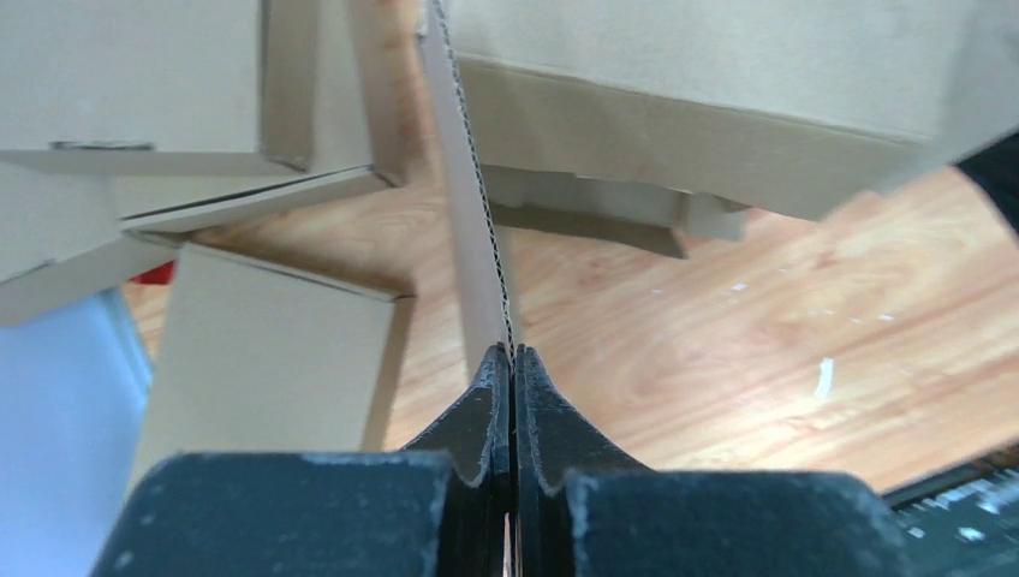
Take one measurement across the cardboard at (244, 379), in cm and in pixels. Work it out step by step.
Actual size ≈ 18.9 cm
Endpoints: (160, 361), (389, 411)
Size in the image = sqrt((389 - 160)^2 + (411 - 361)^2) = 234 px
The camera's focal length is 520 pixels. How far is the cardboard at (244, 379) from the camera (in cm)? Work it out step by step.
Depth = focal length * actual size / size in the image = 520 * 18.9 / 234 = 42.0 cm
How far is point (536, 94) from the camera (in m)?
0.183
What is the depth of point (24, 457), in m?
0.416
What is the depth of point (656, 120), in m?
0.191
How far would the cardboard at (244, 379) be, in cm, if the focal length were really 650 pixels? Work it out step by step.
Depth = focal length * actual size / size in the image = 650 * 18.9 / 234 = 52.5 cm
